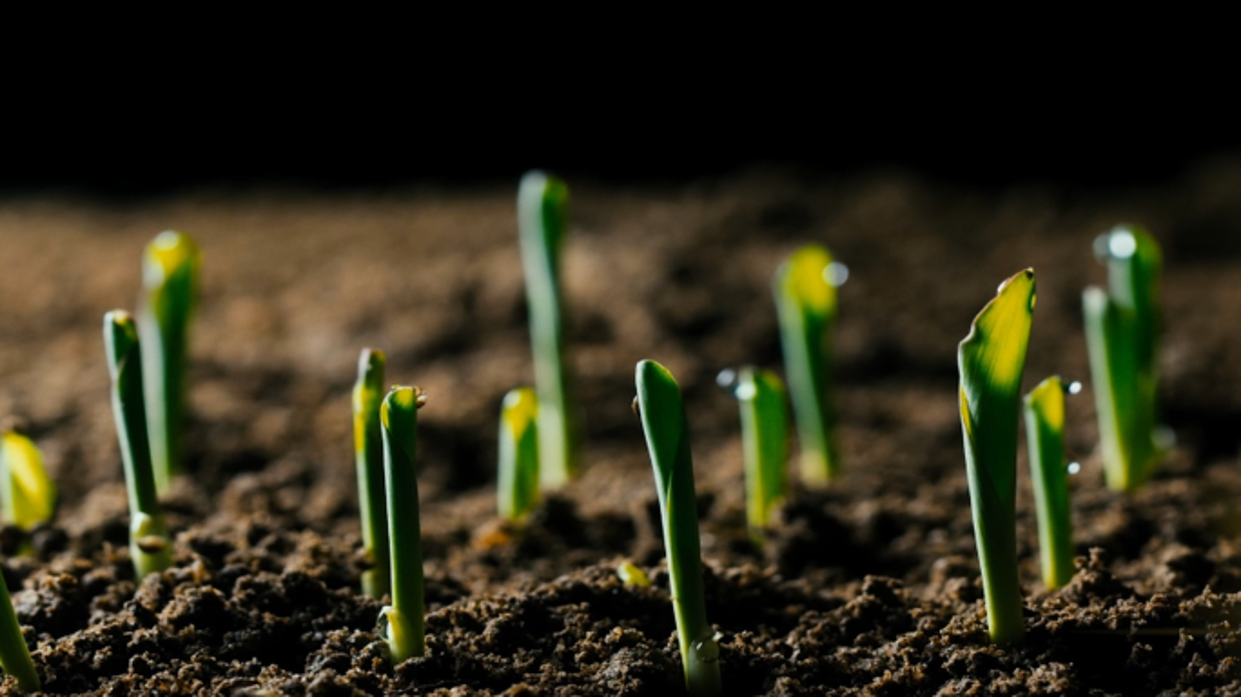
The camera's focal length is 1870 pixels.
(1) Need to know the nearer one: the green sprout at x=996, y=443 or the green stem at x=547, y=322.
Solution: The green sprout
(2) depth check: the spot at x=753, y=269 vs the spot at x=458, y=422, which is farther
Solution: The spot at x=753, y=269
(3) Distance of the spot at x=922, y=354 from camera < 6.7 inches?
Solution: No
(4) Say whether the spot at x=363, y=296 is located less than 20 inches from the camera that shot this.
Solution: Yes
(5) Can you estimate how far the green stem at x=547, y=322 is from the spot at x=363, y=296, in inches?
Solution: 4.2 inches
